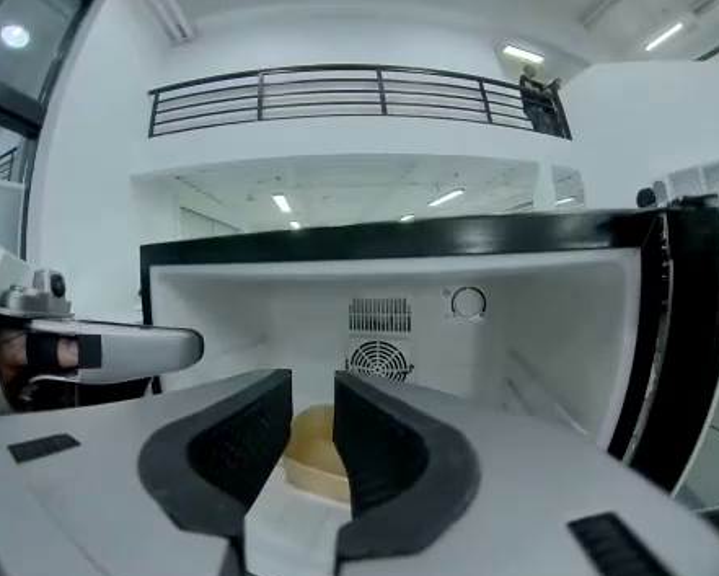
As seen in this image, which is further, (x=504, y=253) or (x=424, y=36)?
(x=424, y=36)

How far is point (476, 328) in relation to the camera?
0.33 metres

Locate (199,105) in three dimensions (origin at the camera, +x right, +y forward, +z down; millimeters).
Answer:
(-1943, 2165, -2291)

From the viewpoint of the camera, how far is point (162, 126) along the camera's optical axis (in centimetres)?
212.9

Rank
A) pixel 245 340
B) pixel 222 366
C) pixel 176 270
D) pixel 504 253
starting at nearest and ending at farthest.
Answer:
pixel 504 253
pixel 176 270
pixel 222 366
pixel 245 340

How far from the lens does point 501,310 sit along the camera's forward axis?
1.046 feet

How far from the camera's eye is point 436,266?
13.7 cm

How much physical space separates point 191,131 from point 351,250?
129.44 inches

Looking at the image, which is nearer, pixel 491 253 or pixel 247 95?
pixel 491 253

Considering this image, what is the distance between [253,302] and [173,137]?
126.67 inches

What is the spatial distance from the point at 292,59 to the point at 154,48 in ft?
6.84

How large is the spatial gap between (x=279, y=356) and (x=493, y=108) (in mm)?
3848

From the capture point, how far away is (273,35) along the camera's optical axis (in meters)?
2.13

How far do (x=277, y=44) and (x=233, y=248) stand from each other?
3.79 meters

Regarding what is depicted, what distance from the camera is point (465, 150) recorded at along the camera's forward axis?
8.342ft

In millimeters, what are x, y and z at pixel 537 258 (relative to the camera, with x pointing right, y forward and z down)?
(98, 125, -13)

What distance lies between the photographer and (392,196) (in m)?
4.15

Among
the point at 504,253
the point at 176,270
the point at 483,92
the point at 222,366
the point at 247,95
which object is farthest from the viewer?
the point at 483,92

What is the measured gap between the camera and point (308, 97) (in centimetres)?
237.5

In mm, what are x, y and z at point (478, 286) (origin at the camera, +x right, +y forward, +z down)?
(159, 326, 0)

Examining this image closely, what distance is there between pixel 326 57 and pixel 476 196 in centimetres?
318.6

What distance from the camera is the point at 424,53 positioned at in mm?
2456

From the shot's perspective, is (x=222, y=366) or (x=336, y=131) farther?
(x=336, y=131)
